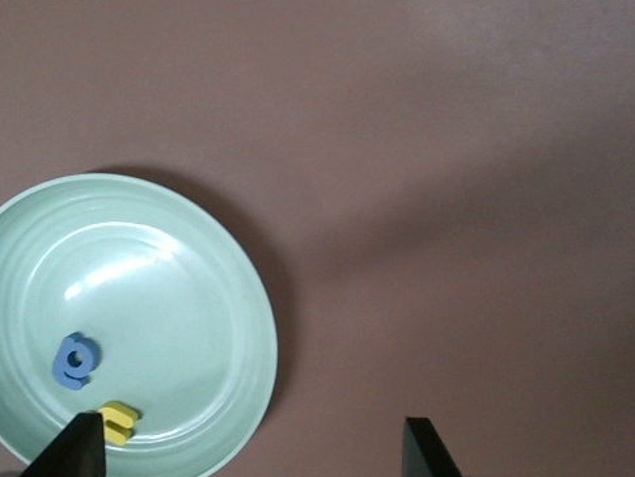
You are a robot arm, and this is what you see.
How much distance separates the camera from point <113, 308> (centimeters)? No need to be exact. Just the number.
31
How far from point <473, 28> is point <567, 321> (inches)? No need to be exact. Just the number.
7
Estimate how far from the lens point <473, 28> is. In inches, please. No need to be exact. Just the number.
11
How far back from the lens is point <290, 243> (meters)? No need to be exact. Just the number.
0.30
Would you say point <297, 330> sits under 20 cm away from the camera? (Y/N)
N
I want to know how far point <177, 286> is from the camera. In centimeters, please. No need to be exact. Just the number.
30
